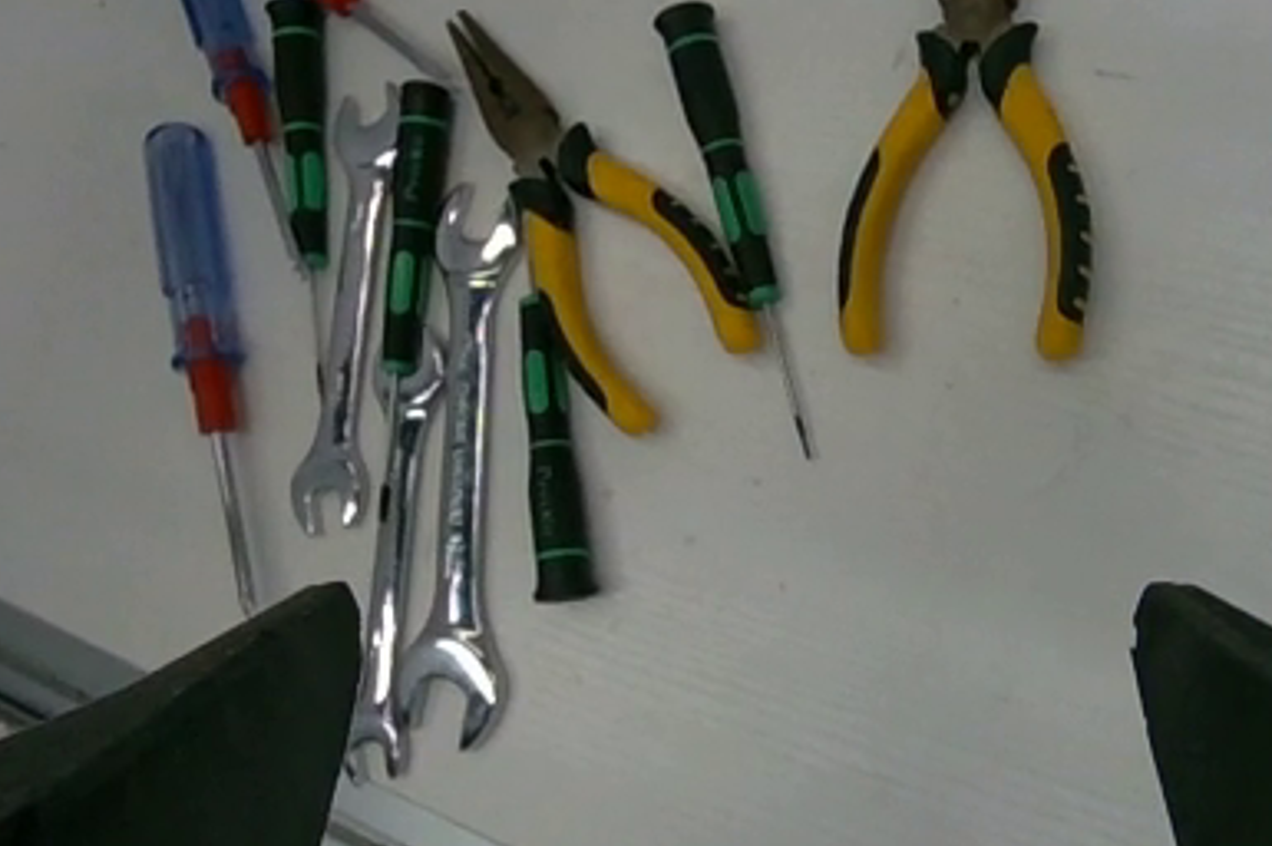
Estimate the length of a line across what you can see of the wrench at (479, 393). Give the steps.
Actual span ≈ 15.4 cm
Edge pixels: (449, 683), (499, 213)
Apparent span = √((499 − 449)² + (683 − 213)²) = 473 px
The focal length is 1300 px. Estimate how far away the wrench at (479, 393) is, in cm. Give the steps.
Depth = focal length × actual span ÷ apparent span = 1300 × 15.4 ÷ 473 = 42.3 cm
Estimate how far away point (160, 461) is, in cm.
47.6
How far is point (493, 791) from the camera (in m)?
0.408
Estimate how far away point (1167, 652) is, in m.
0.137
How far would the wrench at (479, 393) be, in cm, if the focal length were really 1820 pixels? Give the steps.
Depth = focal length × actual span ÷ apparent span = 1820 × 15.4 ÷ 473 = 59.3 cm
